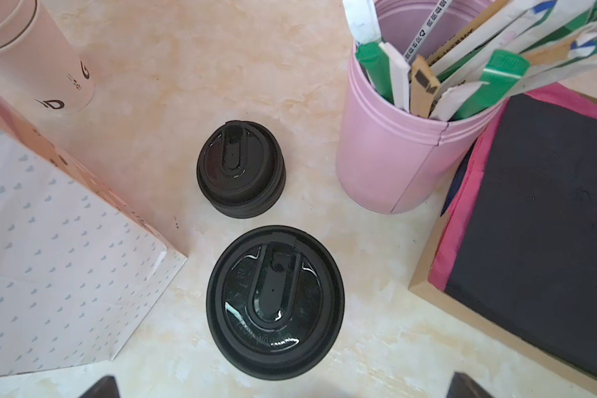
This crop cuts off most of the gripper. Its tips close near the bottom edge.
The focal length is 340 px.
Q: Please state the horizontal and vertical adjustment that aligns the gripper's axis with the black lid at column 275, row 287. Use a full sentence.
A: The in-plane displacement from the gripper axis to the black lid at column 275, row 287 amounts to 0.1 in to the left and 1.9 in down.
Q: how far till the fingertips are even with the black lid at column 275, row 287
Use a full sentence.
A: The forward offset of the black lid at column 275, row 287 from the gripper's fingertips along the tool axis is 3.9 in.
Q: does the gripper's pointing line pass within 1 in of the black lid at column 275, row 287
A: No.
